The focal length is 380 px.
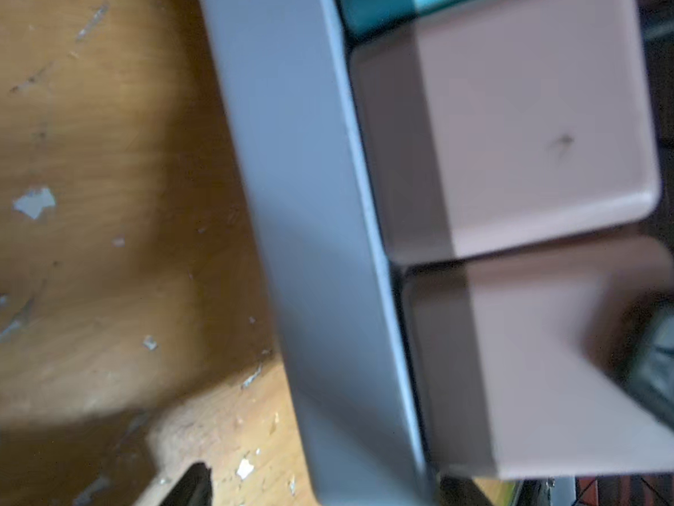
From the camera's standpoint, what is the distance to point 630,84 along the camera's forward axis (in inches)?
2.49

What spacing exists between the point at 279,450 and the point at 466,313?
91mm

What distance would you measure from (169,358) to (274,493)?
6.3cm

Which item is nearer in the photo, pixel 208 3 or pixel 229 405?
pixel 208 3

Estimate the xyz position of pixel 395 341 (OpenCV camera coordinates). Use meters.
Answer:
(0.011, 0.016, 0.075)

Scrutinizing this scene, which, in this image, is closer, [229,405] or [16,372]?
[16,372]

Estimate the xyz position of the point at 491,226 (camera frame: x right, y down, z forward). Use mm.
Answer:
(26, -4, 68)

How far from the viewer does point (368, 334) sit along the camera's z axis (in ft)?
0.247

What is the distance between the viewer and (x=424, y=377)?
0.076m

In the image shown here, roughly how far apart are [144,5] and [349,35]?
59mm

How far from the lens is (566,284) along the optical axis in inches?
2.72

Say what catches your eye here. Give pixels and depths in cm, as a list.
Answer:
- endmost pink adapter (525, 376): 7.2 cm
- grey power strip (289, 181): 7.3 cm

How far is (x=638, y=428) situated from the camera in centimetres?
7.0

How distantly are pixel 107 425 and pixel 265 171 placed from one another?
0.067 m

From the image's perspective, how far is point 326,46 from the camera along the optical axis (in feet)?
0.225

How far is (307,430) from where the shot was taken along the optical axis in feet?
0.271

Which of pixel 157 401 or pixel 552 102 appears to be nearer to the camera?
pixel 552 102

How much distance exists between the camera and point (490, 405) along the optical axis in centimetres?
7.4
